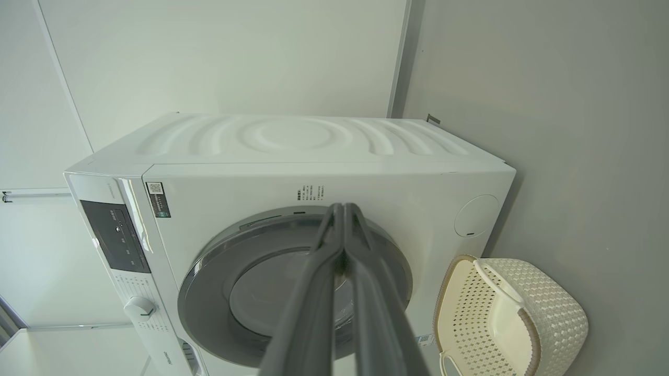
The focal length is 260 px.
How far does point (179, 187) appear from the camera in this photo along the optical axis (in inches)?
15.76

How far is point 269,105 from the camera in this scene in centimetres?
90.0

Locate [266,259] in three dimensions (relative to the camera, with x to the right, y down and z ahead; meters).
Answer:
(-0.125, 0.097, 0.469)

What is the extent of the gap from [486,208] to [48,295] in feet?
6.245

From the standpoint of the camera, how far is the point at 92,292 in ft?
4.032

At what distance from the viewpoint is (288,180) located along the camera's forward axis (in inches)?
16.86

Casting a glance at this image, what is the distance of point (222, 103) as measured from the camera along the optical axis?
880mm

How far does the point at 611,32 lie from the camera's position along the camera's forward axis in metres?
0.356

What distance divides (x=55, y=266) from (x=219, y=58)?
1.223 m

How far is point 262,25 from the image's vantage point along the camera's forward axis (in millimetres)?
781

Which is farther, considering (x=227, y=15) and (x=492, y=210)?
(x=227, y=15)

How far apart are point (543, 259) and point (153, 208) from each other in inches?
27.92

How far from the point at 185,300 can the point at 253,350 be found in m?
0.234

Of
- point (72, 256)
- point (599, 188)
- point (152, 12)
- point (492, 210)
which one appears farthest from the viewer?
point (72, 256)

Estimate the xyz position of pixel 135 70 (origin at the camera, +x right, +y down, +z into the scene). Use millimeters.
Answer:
(-629, -428, 792)

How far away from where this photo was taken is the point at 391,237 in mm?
496

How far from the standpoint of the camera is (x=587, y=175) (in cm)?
40.5

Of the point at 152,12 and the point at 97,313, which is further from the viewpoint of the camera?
the point at 97,313

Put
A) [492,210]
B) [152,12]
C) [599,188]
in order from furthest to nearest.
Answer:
1. [152,12]
2. [492,210]
3. [599,188]

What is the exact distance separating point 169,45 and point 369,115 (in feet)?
2.235

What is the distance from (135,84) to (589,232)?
1.217 m

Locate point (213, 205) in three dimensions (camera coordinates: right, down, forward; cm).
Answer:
(-20.2, -0.2, 43.0)

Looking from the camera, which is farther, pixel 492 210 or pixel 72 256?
pixel 72 256
